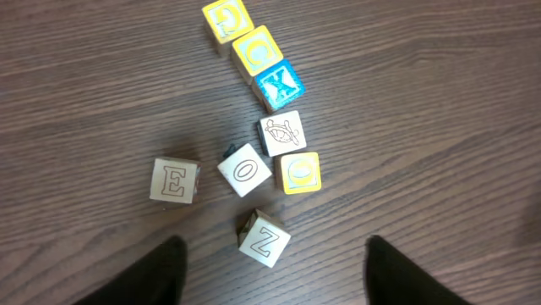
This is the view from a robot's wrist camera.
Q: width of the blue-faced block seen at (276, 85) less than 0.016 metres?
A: no
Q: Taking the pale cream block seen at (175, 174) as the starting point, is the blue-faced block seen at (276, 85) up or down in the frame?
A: up
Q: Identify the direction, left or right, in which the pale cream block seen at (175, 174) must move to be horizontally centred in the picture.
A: right
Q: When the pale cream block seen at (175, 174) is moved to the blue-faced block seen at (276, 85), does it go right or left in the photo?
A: right
